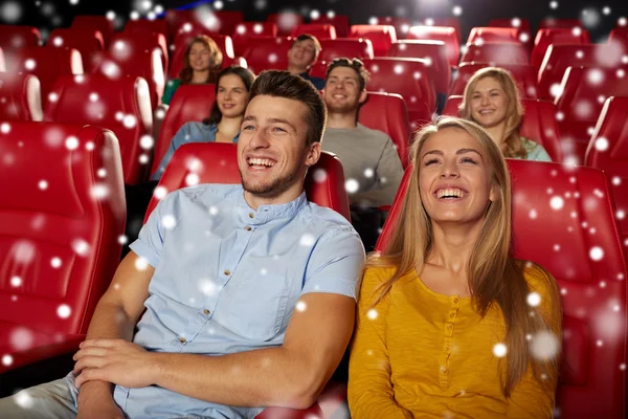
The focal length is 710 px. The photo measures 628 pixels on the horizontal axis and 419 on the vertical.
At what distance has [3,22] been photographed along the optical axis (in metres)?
8.00

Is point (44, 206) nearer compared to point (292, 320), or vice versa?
point (292, 320)

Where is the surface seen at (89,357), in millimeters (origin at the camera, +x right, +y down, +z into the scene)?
(-439, 289, 1396)

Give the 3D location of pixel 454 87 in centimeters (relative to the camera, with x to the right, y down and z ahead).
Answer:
(84, -73, 427)

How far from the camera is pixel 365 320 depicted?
143 cm

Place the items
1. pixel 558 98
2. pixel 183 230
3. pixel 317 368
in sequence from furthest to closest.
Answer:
pixel 558 98 → pixel 183 230 → pixel 317 368

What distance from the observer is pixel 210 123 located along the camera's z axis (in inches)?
125

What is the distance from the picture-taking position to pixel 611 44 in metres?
5.69

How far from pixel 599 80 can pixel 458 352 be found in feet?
10.0

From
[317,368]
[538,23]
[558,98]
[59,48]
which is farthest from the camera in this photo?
[538,23]

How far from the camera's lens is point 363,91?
3.20m

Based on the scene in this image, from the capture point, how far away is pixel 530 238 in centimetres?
149

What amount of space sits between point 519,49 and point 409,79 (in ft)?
7.91

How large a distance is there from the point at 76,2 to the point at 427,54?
530cm

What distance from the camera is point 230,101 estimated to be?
10.3 feet

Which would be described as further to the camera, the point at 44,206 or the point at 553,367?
the point at 44,206

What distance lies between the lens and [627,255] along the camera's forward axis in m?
1.46

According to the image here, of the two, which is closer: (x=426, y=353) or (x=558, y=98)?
(x=426, y=353)

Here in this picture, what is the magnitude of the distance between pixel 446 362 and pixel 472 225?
1.05ft

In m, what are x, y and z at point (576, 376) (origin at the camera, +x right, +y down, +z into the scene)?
(0.52, 0.33, 1.40)

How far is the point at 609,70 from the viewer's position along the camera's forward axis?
394cm

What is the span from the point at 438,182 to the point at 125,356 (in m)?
0.71

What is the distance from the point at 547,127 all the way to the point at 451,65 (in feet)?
15.6
